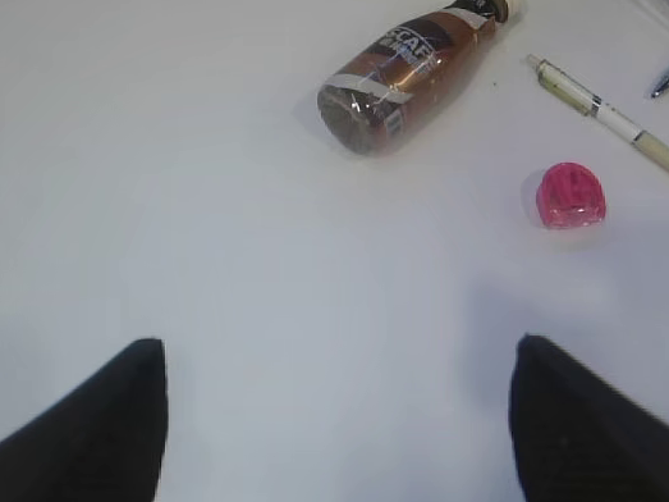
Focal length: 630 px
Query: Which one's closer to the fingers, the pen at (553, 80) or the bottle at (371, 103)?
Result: bottle
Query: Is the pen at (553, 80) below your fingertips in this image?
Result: no
